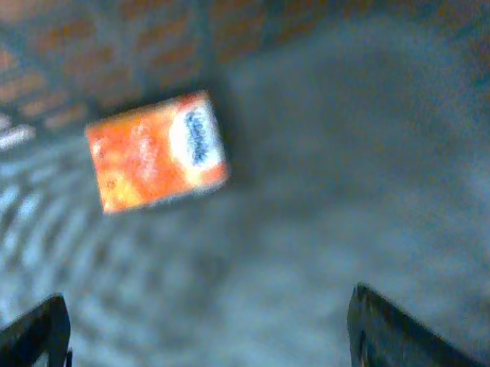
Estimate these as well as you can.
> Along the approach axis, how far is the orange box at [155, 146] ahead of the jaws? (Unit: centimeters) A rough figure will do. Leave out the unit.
12
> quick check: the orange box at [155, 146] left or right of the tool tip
left
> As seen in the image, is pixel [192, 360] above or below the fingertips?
below
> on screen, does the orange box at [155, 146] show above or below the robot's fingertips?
above
